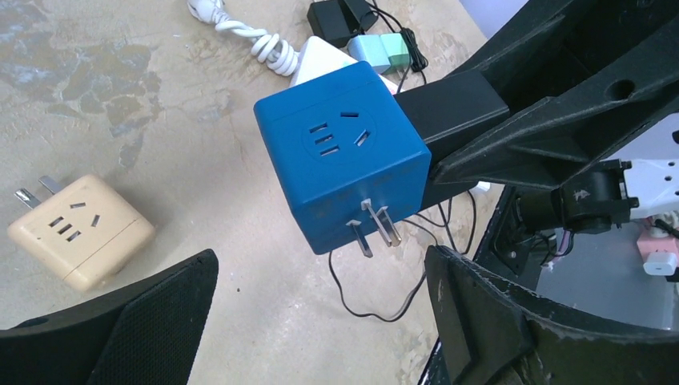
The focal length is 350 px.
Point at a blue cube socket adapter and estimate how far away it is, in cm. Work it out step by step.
Pixel: (350, 154)
Edges: (283, 190), (419, 136)
Size in the image = sqrt((419 - 283)^2 + (190 - 136)^2) = 146 px
Actual size: about 5.6 cm
Distance from the camera = focal length * actual size / size in the image = 350 * 5.6 / 146 = 13.4 cm
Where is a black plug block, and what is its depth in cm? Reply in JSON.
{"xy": [359, 16], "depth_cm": 42.6}
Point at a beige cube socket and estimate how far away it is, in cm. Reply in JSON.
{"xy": [83, 230], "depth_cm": 21.2}
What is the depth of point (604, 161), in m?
0.424
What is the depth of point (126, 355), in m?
0.080
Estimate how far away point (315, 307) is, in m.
0.340
